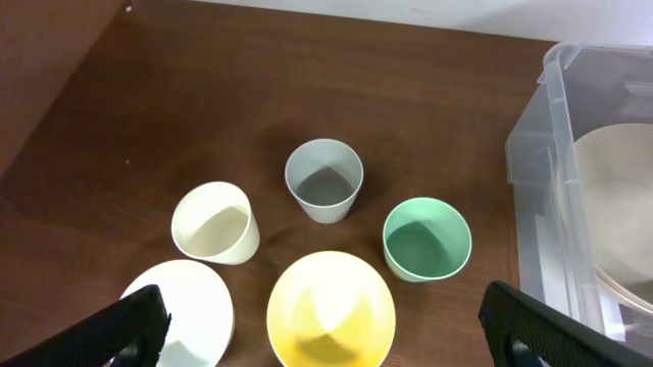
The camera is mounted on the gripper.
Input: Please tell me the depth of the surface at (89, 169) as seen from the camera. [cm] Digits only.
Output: 45
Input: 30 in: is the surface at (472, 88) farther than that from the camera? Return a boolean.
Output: false
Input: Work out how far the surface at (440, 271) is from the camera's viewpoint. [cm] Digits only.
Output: 34
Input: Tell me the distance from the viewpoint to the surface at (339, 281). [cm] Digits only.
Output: 36
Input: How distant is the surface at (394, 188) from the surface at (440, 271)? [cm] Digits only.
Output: 12
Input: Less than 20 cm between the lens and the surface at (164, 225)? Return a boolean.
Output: false
